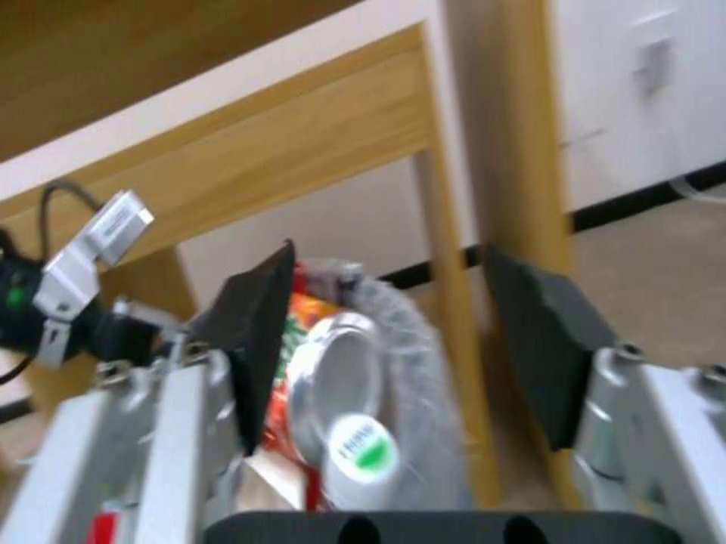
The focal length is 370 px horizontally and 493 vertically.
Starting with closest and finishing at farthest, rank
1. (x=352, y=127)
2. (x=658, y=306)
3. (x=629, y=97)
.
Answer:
(x=352, y=127), (x=658, y=306), (x=629, y=97)

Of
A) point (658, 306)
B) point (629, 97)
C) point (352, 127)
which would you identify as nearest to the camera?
point (352, 127)

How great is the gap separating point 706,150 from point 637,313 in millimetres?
561

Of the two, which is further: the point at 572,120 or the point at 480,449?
the point at 572,120

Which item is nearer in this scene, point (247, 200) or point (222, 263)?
point (247, 200)

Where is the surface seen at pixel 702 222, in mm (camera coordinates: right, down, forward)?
(828, -88, 883)

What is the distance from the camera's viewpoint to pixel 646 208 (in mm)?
1022

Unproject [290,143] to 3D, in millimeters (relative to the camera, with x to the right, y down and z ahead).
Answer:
(-76, -99, 381)

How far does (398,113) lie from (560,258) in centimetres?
19.7

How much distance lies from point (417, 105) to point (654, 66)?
0.938 m

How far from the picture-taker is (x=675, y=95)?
37.44 inches

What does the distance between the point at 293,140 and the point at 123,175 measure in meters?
0.192

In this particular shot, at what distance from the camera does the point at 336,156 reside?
38.2 centimetres

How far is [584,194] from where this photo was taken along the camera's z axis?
3.408ft

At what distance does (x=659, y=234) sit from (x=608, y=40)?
392 mm

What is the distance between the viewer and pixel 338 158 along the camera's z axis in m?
0.383

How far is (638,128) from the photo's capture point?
0.979 m

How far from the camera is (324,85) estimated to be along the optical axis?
0.366 metres

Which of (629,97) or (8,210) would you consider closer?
(8,210)

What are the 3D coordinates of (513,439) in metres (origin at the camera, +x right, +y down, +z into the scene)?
(0.243, 0.205, 0.587)

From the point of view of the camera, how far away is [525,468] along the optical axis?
0.544 meters

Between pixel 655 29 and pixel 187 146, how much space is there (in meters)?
1.117

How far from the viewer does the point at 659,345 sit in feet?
2.110
